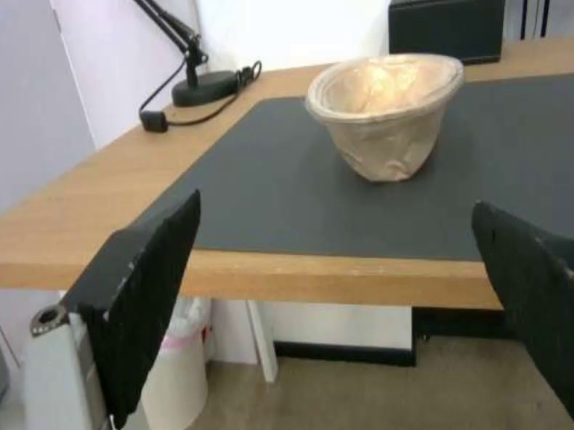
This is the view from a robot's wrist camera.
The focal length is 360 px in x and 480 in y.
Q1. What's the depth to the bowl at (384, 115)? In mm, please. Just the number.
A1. 266

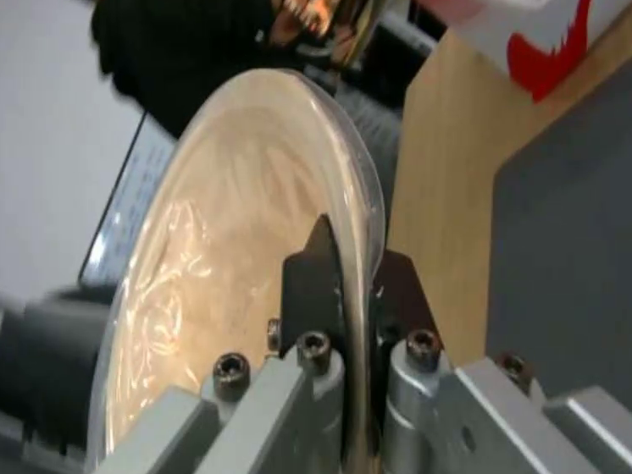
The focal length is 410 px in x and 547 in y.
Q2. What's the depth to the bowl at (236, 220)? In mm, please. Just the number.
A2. 184

